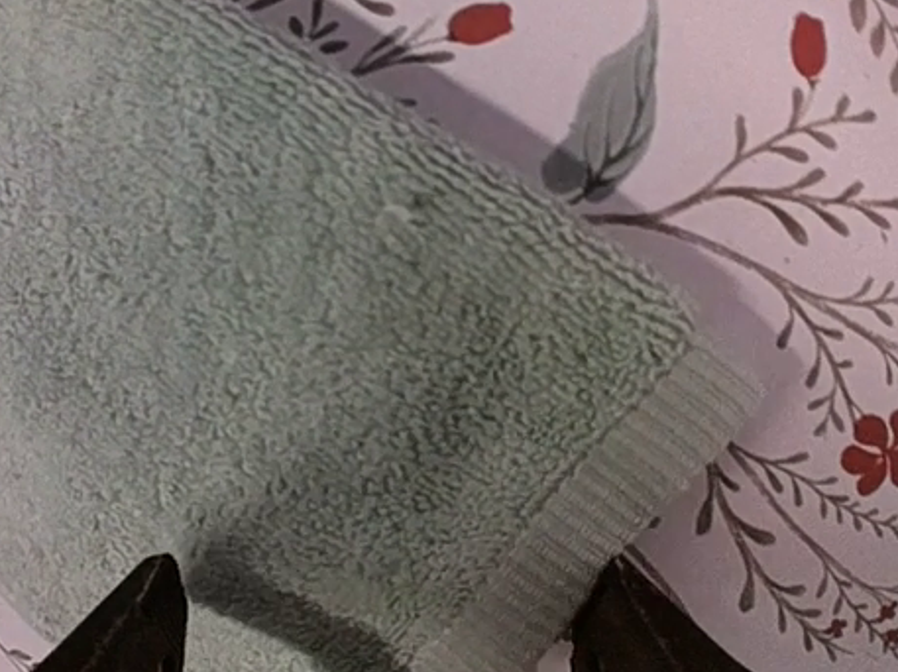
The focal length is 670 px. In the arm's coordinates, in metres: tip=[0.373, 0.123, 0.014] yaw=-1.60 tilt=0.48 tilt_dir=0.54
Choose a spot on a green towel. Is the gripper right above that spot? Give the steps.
Green towel: at (146, 289)
Where the gripper would land: (385, 577)
Offset right in the image ≈ -0.038 m
Offset up in the image ≈ 0.046 m
Image right, in the arm's axes = (cos(yaw), sin(yaw)) = (cos(-1.60), sin(-1.60)) = (-0.029, -1.000)
Image up, in the arm's axes = (-sin(yaw), cos(yaw)) = (1.000, -0.029)
Move = offset right × image right + offset up × image up = -0.038 × (-0.029, -1.000) + 0.046 × (1.000, -0.029) = (0.047, 0.037) m
Target = tip + move = (0.373, 0.123) + (0.047, 0.037) = (0.420, 0.160) m
Distance to move = √(0.047² + 0.037²) = 0.060 m
Lined up (within 0.02 m)? 0.060 ≥ 0.02, so no
